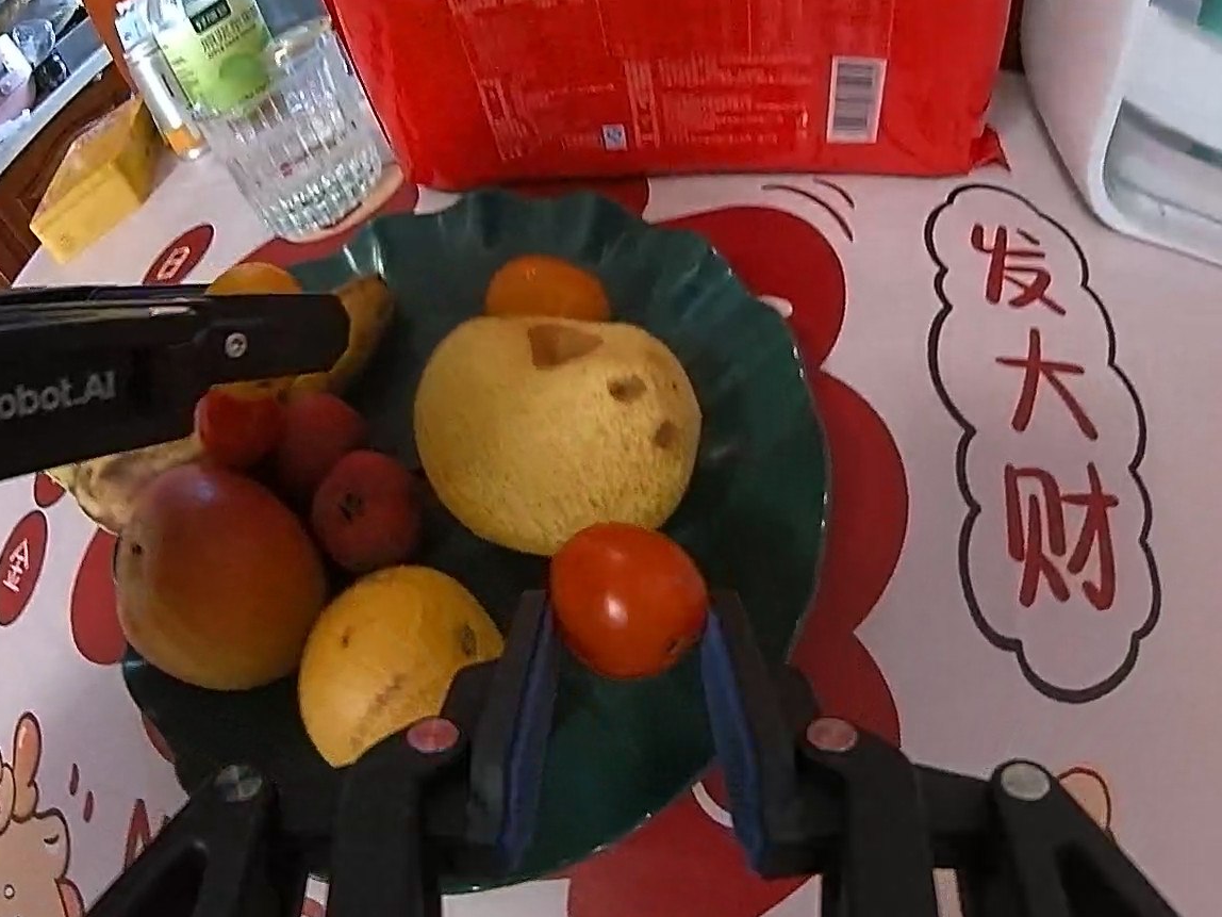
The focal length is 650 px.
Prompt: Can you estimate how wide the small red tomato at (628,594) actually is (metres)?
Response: 0.027

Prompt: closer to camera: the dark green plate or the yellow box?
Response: dark green plate

